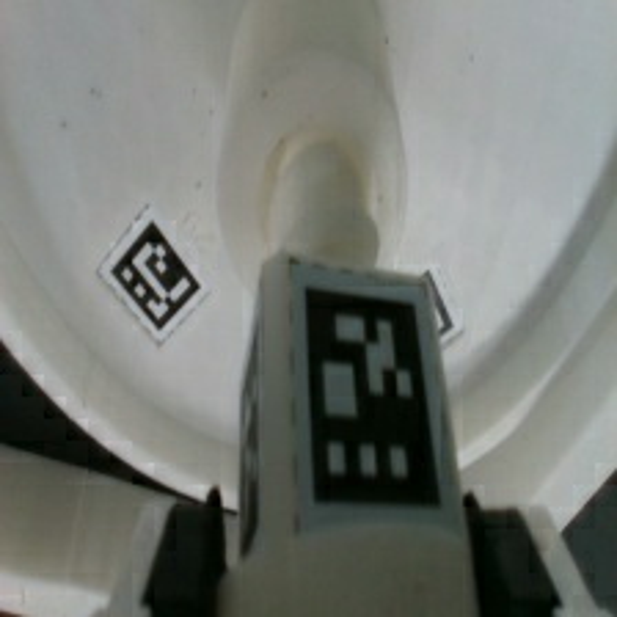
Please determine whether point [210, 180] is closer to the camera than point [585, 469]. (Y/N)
Y
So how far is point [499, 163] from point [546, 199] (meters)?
about 0.018 m
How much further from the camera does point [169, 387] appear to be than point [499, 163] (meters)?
about 0.034 m
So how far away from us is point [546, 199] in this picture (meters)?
about 0.135 m
